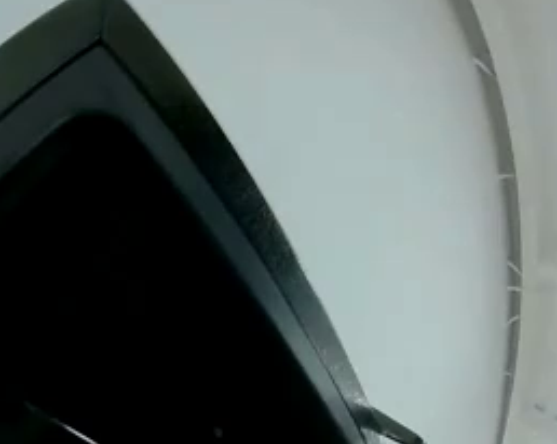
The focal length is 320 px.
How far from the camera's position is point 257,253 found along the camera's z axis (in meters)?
0.146

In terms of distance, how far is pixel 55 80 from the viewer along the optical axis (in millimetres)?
95

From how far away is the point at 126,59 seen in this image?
10.9cm

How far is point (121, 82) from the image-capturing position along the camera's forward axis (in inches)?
4.27

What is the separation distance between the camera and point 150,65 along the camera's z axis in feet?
0.376

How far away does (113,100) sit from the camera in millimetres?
107

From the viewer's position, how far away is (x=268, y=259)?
5.87 inches

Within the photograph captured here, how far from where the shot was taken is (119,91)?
0.354 feet
